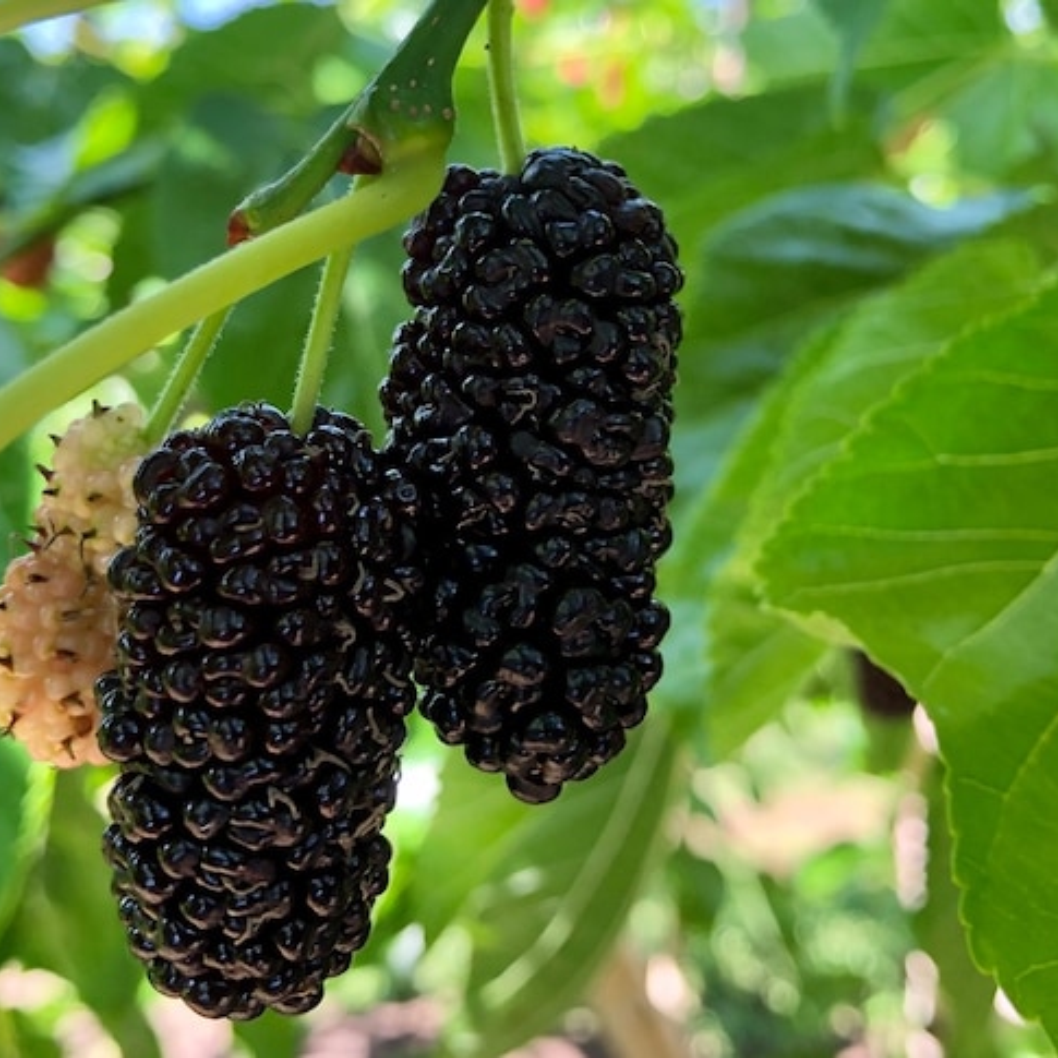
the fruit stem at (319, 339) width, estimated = 0.1 centimetres
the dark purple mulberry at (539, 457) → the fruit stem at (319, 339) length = 1.1 centimetres
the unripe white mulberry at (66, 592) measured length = 1.6 centimetres
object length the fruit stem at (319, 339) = 1.1 centimetres
